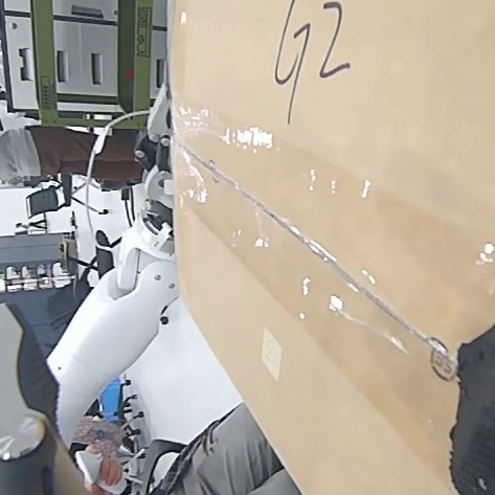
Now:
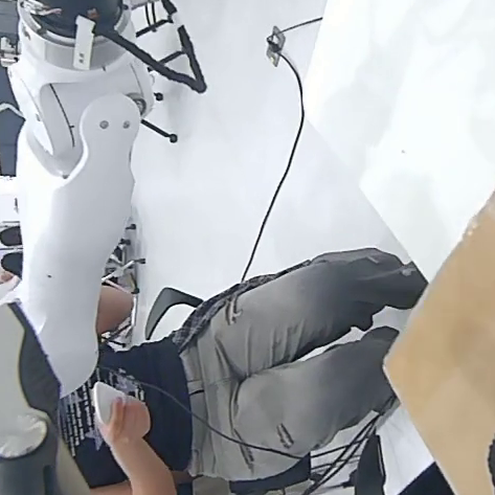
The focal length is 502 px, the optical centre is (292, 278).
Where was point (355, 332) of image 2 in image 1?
hidden
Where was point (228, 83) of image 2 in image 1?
hidden
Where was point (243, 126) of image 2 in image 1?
hidden
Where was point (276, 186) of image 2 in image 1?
hidden
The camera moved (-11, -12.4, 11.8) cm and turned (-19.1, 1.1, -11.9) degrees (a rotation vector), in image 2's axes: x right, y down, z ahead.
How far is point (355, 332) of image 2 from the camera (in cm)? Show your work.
Match in image 1: hidden, so can't triangulate
Depth by eye ~ 99.5 cm
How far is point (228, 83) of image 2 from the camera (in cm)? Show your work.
Match in image 1: hidden, so can't triangulate
Depth by eye ~ 236.7 cm
